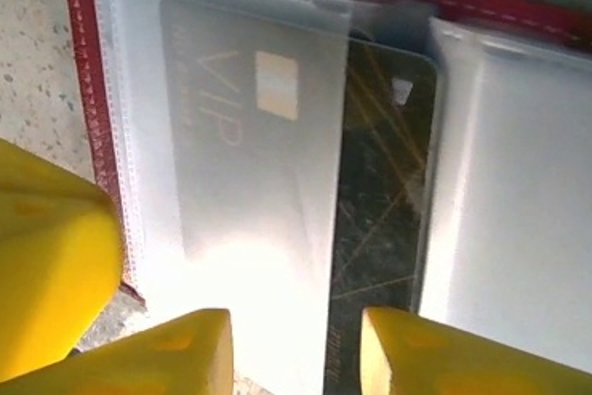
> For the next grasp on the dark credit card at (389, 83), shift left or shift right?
Right, as far as I can tell.
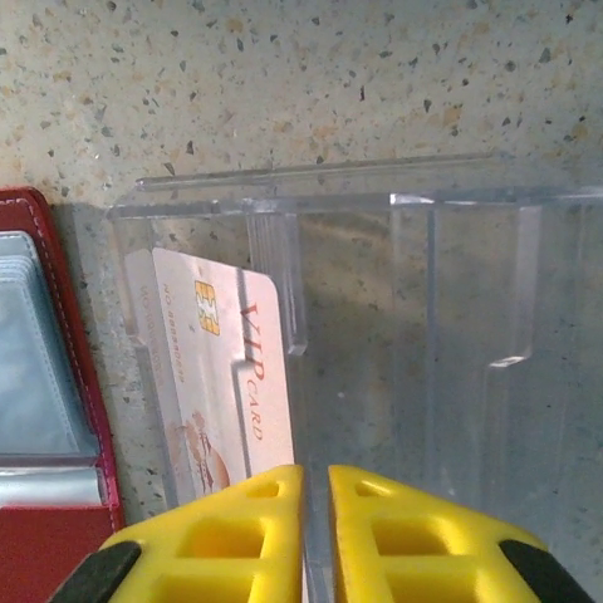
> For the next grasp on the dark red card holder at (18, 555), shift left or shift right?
Left, as far as I can tell.
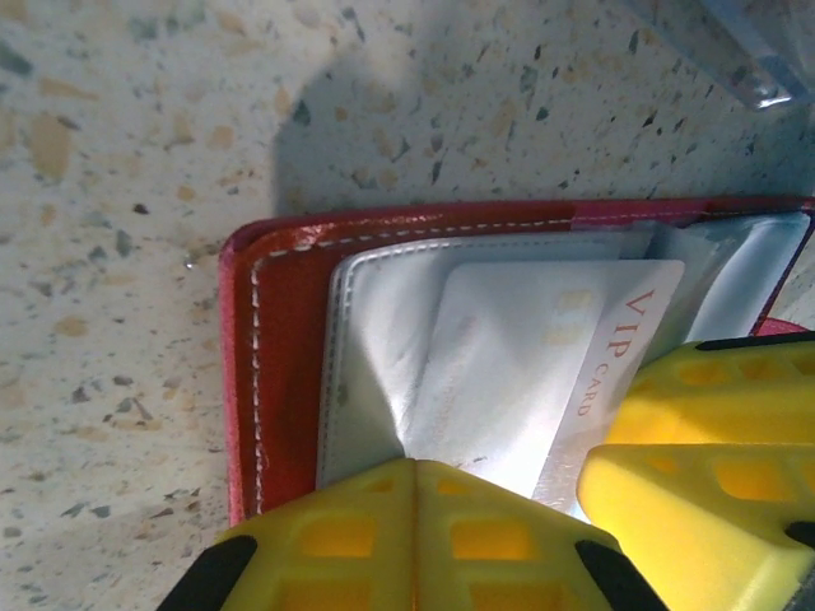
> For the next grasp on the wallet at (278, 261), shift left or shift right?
Left, as far as I can tell.
